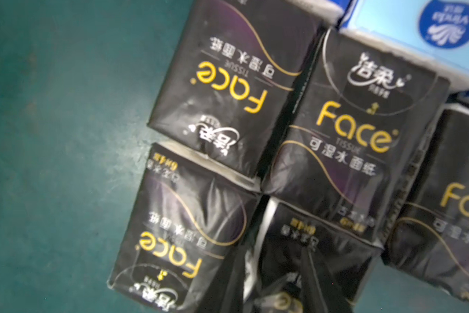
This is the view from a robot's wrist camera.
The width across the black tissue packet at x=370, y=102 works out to 4 cm.
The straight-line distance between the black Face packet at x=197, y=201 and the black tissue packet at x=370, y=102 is 7 cm.
